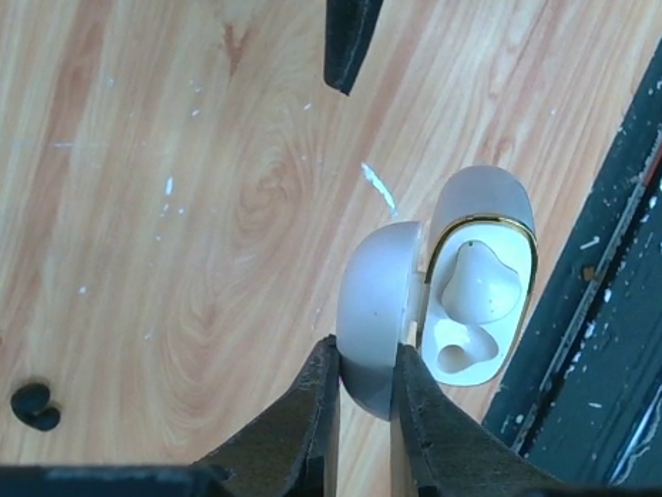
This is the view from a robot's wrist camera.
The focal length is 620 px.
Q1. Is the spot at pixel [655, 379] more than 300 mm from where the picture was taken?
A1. yes

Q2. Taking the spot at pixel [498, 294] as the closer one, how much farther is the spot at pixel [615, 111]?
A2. 202 mm

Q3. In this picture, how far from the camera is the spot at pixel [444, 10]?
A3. 306 mm

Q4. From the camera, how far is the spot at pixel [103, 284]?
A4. 322 mm

